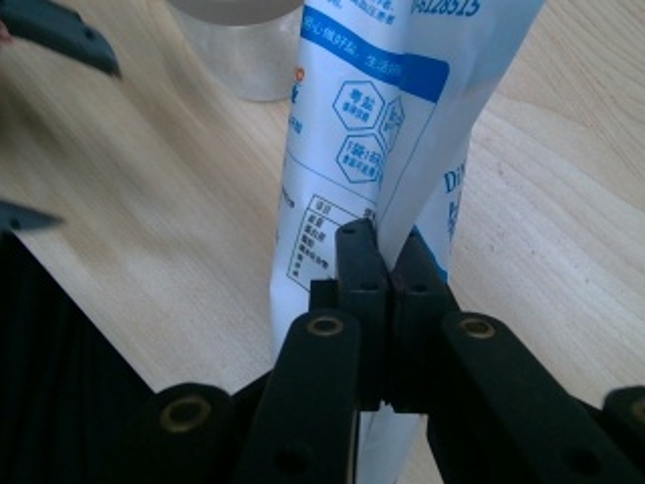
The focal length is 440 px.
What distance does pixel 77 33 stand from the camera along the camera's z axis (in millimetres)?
158

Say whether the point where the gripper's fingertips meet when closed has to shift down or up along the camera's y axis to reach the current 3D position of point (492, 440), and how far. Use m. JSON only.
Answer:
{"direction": "down", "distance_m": 0.019}

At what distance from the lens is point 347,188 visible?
13.6 cm

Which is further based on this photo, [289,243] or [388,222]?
[289,243]

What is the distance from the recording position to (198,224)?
0.23 meters

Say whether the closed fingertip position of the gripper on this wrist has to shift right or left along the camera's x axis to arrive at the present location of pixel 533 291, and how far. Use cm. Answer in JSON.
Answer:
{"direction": "right", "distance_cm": 9.9}

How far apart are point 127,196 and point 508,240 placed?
20.5 centimetres

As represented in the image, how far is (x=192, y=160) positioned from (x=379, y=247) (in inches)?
6.51

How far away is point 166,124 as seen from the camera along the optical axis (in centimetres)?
24.0

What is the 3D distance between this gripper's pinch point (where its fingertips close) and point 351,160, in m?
0.04

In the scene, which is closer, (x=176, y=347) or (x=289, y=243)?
(x=289, y=243)

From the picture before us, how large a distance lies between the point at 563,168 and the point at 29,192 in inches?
11.37

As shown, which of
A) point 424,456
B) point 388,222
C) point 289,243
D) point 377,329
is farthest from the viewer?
point 424,456

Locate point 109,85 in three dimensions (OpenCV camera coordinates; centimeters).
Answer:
(-11.6, -8.5, 24.2)

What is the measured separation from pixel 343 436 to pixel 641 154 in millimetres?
262

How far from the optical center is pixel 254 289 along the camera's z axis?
232 mm

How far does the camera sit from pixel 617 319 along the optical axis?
0.745 feet

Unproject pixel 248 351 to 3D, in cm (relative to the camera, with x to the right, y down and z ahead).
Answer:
(-3.8, 5.7, 22.9)

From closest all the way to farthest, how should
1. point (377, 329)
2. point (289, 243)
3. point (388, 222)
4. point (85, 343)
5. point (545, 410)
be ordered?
point (545, 410) → point (377, 329) → point (388, 222) → point (289, 243) → point (85, 343)

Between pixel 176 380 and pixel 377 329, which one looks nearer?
pixel 377 329

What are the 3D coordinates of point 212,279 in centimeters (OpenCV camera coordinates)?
(-5.8, 2.0, 23.3)

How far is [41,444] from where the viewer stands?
0.28 meters

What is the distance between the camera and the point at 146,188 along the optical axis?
0.24 m

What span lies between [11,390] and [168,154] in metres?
0.18

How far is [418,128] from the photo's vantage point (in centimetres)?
9.2

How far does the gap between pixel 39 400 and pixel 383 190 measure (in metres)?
0.28

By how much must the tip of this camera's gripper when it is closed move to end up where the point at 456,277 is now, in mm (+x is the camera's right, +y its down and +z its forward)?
(58, 12, 118)
